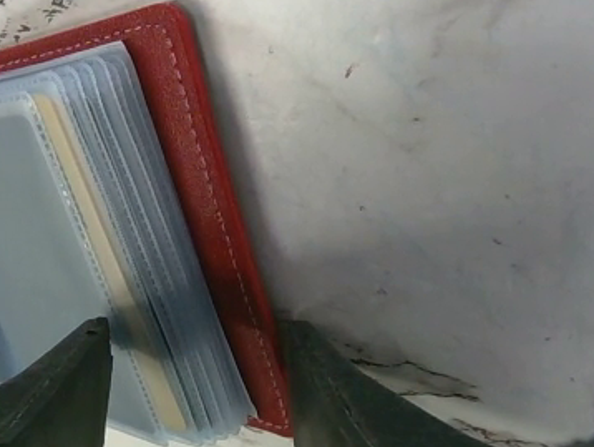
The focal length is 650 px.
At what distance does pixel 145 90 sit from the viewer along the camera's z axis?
0.13m

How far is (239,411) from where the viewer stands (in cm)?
15.5

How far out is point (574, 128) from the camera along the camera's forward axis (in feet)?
0.35

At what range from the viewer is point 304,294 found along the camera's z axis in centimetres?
14.5

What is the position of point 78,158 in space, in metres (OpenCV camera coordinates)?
(-0.044, -0.013, 0.127)

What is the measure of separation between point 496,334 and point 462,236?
0.072 feet

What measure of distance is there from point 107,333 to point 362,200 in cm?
6.1

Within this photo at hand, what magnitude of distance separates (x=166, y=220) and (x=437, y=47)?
62mm

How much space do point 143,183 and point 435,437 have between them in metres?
0.08

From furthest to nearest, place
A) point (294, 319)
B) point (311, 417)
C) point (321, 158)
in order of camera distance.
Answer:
1. point (294, 319)
2. point (321, 158)
3. point (311, 417)

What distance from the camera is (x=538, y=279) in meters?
0.12

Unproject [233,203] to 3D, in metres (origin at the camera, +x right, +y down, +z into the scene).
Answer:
(-0.013, -0.004, 0.135)

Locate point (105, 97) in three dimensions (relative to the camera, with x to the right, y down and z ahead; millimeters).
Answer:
(-37, -24, 124)

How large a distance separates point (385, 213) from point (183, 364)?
57 mm

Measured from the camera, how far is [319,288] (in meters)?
0.14

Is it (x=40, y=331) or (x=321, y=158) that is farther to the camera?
(x=40, y=331)

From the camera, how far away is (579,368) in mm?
126

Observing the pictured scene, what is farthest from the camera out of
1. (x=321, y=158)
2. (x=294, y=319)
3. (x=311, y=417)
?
(x=294, y=319)

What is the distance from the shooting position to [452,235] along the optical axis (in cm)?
12.4

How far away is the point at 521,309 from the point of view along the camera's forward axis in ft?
0.41

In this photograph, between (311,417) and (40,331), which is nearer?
(311,417)
